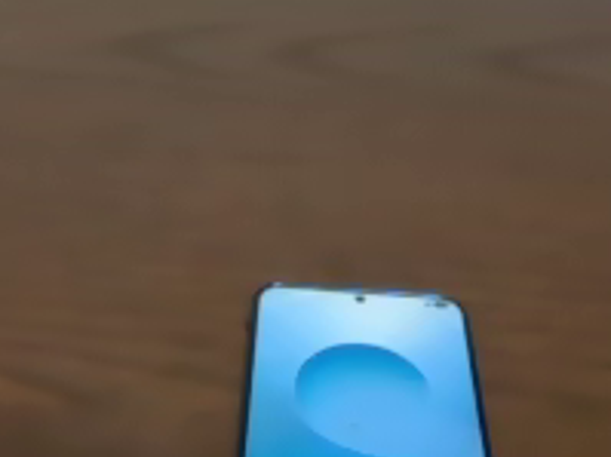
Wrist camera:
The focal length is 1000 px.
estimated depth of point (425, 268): 0.392 m.
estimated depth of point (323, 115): 0.478 m.
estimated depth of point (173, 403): 0.325 m.
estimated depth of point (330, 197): 0.424 m.
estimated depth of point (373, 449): 0.307 m.
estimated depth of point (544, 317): 0.375 m.
